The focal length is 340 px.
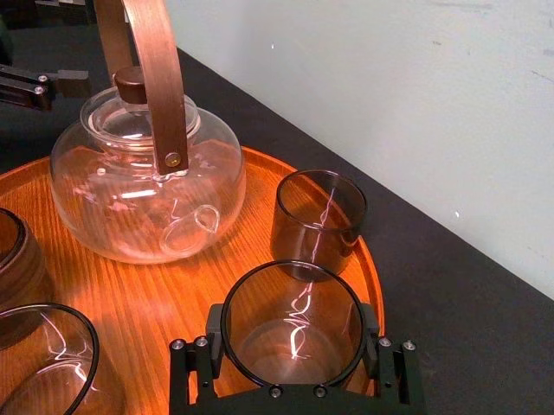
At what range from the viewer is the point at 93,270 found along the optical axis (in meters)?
0.248

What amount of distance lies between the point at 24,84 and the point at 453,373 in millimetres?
338

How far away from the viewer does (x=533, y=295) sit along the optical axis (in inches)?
11.07

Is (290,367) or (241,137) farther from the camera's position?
(241,137)

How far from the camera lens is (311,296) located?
0.623 feet

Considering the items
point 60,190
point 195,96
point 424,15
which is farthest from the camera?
point 195,96

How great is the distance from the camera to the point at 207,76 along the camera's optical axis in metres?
0.544

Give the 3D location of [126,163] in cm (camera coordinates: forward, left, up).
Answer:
(21.3, 9.6, 3.1)

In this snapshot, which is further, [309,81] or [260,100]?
[260,100]

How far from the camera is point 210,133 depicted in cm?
25.7

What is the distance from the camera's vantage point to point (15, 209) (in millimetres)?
285

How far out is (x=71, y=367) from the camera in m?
0.197

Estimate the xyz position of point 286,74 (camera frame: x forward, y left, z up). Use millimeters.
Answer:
(442, -10, 180)

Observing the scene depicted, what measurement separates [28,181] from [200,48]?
0.382m

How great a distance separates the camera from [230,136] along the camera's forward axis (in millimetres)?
273

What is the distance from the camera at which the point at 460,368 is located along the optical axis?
0.226 metres

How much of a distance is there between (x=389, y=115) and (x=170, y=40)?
246 mm

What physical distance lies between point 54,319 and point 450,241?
31.3 cm

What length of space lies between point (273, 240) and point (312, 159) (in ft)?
0.528

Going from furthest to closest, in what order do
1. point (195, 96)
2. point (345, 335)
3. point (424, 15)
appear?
point (195, 96)
point (424, 15)
point (345, 335)

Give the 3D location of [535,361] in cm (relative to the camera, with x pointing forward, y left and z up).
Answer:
(23.6, -17.9, -10.4)

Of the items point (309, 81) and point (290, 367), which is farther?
point (309, 81)

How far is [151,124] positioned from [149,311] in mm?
125
